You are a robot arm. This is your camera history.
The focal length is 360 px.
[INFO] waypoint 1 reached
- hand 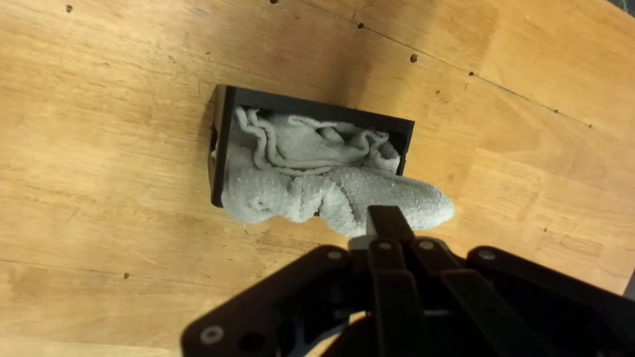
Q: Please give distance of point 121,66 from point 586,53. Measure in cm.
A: 53.5
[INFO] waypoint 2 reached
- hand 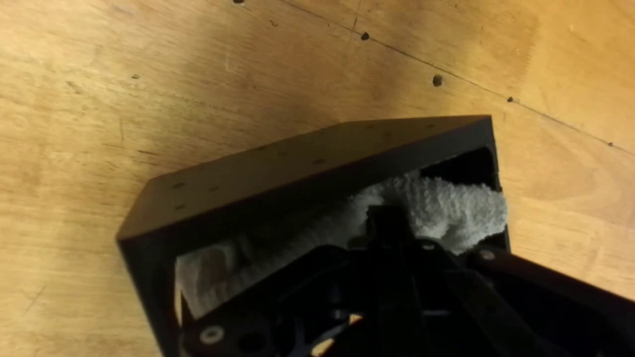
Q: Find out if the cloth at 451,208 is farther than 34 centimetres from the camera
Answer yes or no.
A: No.
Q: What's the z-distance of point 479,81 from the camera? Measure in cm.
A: 30.0
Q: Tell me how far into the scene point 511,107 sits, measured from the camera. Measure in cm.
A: 31.6
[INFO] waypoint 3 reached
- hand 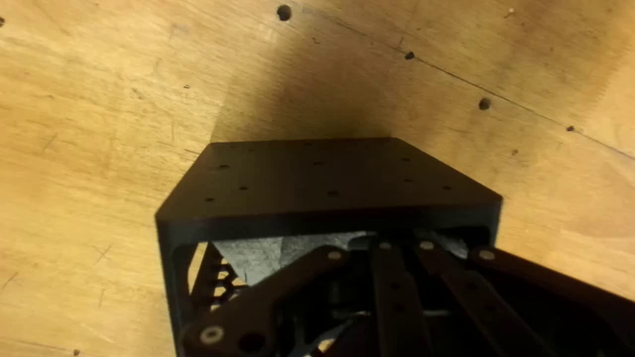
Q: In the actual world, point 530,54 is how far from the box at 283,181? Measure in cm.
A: 21.6
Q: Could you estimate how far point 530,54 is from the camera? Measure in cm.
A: 26.5
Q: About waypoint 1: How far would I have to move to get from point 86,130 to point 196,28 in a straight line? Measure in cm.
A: 13.2
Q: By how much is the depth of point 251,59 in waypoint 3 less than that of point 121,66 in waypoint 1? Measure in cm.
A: 7.4
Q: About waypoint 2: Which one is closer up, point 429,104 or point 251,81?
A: point 251,81
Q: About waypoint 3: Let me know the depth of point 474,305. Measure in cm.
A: 8.9
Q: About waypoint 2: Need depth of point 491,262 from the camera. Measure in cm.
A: 11.6
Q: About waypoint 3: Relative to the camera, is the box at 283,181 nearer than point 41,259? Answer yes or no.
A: Yes.
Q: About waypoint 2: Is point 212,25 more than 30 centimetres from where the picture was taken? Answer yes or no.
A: No.
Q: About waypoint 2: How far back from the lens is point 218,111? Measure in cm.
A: 23.0
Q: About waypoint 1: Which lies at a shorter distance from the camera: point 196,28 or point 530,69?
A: point 196,28
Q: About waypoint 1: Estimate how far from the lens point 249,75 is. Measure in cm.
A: 34.8
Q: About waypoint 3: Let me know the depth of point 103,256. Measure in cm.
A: 26.9
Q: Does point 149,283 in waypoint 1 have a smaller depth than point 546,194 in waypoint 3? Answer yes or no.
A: No.
